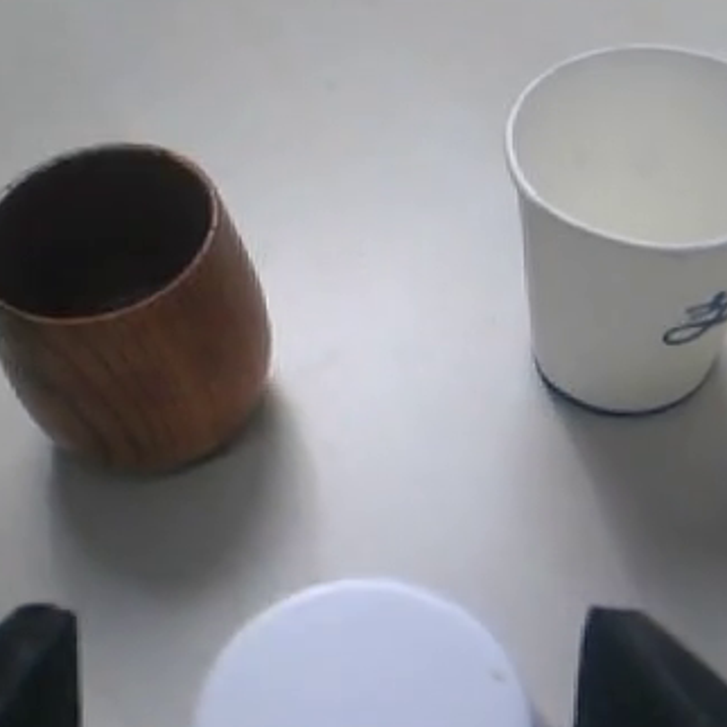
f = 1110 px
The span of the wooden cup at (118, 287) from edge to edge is 71 millimeters.
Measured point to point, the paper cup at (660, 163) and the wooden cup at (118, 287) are 165 millimeters apart.
